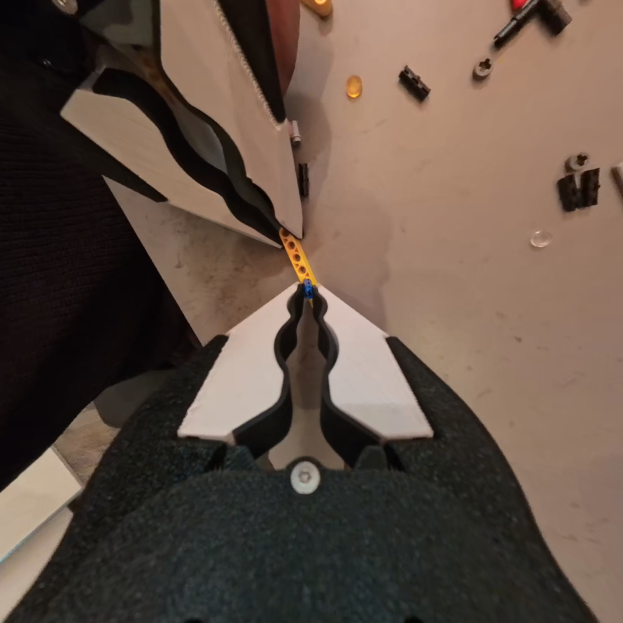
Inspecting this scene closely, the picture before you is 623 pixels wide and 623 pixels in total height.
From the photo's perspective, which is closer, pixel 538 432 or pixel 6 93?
pixel 6 93

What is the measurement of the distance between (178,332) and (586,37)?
367 mm

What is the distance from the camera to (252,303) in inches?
7.17

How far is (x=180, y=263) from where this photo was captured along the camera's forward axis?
0.606 ft

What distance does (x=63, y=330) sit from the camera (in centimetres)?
20.1

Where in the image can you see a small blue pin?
(307, 292)

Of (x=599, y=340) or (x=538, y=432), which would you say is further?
(x=538, y=432)

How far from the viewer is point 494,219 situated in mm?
135

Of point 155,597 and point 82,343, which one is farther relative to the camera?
point 82,343

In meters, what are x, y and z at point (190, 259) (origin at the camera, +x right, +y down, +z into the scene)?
(-0.084, -0.036, 0.182)

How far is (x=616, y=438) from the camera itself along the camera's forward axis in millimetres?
155

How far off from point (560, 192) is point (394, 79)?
9.6 centimetres

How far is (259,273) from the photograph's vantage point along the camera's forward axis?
174 mm

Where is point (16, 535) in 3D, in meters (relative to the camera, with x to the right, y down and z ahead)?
(-1.693, 1.285, 1.501)

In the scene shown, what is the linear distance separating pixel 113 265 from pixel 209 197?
0.16 metres

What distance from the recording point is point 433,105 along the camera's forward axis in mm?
126

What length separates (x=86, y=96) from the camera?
0.09 metres

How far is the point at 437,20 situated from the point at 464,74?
0.03 metres
